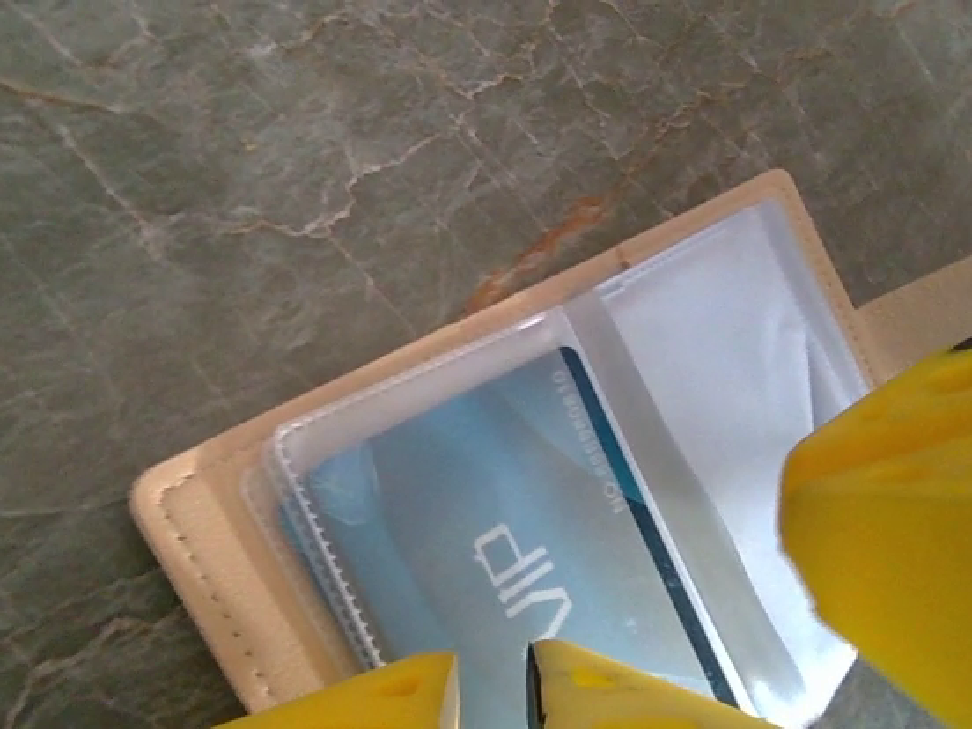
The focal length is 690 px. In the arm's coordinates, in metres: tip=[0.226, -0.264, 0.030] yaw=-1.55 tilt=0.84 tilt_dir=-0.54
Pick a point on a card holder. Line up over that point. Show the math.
Card holder: pixel (213, 564)
Spot straight below the gripper: (452, 671)
Error right in the image ≈ -0.035 m
Error up in the image ≈ 0.016 m
Image right, in the arm's axes = (cos(yaw), sin(yaw)) = (cos(-1.55), sin(-1.55)) = (0.021, -1.000)
Image up, in the arm's axes = (-sin(yaw), cos(yaw)) = (1.000, 0.021)
Move = error right × image right + error up × image up = -0.035 × (0.021, -1.000) + 0.016 × (1.000, 0.021) = (0.015, 0.035) m
New position = tip + move = (0.226, -0.264) + (0.015, 0.035) = (0.241, -0.229) m
Length of the move = √(0.015² + 0.035²) = 0.038 m
Lined up before moving (within 0.02 m)? 0.038 ≥ 0.02, so no
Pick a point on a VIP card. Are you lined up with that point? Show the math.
VIP card: pixel (493, 529)
Spot straight below the gripper: (452, 671)
Error right in the image ≈ 0.006 m
Error up in the image ≈ 0.021 m
Image right, in the arm's axes = (cos(yaw), sin(yaw)) = (cos(-1.55), sin(-1.55)) = (0.021, -1.000)
Image up, in the arm's axes = (-sin(yaw), cos(yaw)) = (1.000, 0.021)
Move = error right × image right + error up × image up = 0.006 × (0.021, -1.000) + 0.021 × (1.000, 0.021) = (0.021, -0.006) m
New position = tip + move = (0.226, -0.264) + (0.021, -0.006) = (0.247, -0.270) m
Length of the move = √(0.021² + (-0.006)²) = 0.022 m
Lined up (within 0.02 m)? 0.022 ≥ 0.02, so no
